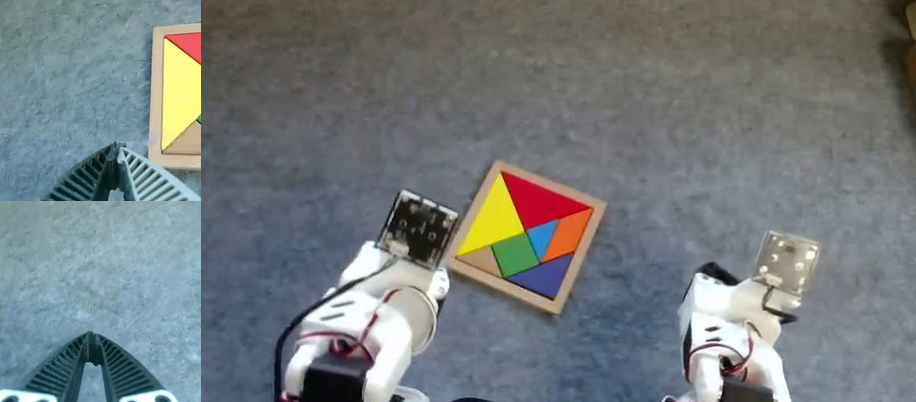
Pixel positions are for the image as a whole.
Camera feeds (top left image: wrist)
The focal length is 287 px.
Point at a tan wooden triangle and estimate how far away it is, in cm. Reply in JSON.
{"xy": [196, 142], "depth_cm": 19.8}
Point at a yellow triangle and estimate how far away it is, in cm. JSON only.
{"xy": [187, 92], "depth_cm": 21.3}
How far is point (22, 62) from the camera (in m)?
0.273
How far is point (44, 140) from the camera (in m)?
0.236
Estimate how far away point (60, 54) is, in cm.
26.7
